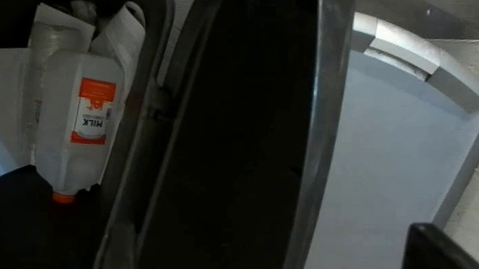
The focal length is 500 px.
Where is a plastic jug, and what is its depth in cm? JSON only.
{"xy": [85, 75], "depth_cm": 75.4}
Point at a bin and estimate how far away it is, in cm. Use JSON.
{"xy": [206, 197], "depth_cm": 40.1}
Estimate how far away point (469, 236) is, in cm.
52.6
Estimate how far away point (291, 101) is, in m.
0.261
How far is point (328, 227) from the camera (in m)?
0.503
